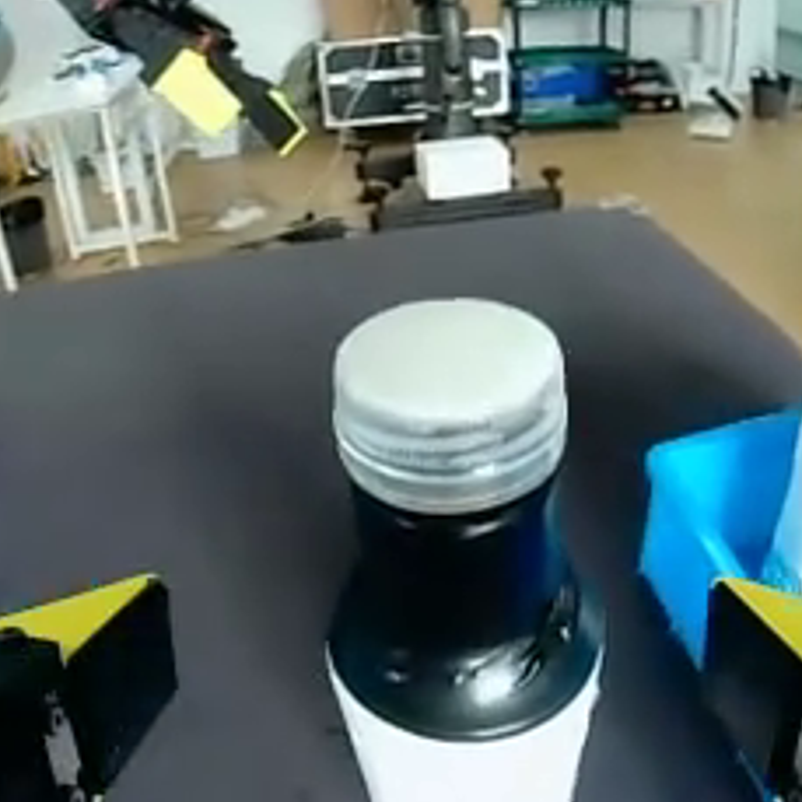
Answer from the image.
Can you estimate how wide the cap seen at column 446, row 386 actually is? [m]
Roughly 0.04 m
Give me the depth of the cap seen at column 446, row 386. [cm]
Roughly 12 cm
